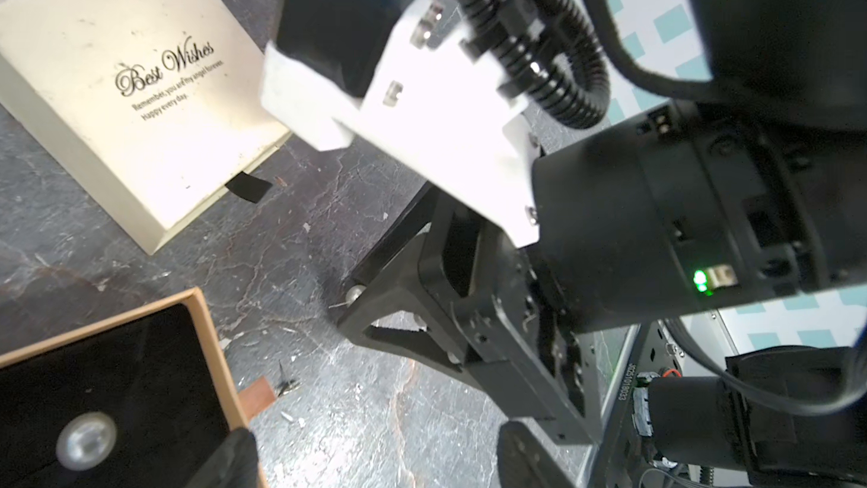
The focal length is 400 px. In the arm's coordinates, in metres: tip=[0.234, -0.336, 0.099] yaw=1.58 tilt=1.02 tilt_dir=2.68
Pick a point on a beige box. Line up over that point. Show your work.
Beige box: pixel (119, 60)
Spot straight below the gripper: (247, 431)
Offset right in the picture ≈ -0.072 m
Offset up in the picture ≈ 0.109 m
Picture right, in the arm's axes = (cos(yaw), sin(yaw)) = (cos(1.58), sin(1.58)) = (-0.009, 1.000)
Picture up, in the arm's axes = (-sin(yaw), cos(yaw)) = (-1.000, -0.009)
Move = offset right × picture right + offset up × picture up = -0.072 × (-0.009, 1.000) + 0.109 × (-1.000, -0.009) = (-0.108, -0.073) m
Goal = tip + move = (0.234, -0.336) + (-0.108, -0.073) = (0.126, -0.409) m
Length of the move = √((-0.108)² + (-0.073)²) = 0.130 m
Lined up to begin with (within 0.02 m)? 0.130 ≥ 0.02, so no
